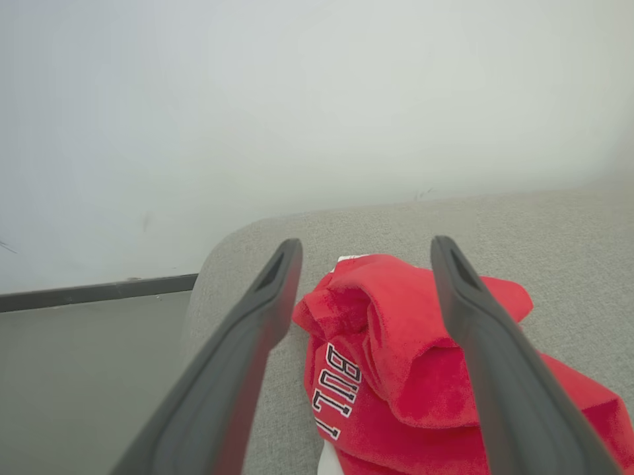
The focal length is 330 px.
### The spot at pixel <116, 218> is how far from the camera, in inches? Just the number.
25.7

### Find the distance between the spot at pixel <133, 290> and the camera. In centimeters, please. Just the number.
75.7

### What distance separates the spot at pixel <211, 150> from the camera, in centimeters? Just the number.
59.3

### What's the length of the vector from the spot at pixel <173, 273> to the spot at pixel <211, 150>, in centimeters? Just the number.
30.2

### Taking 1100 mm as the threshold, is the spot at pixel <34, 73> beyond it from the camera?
No

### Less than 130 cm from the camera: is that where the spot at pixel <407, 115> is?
Yes

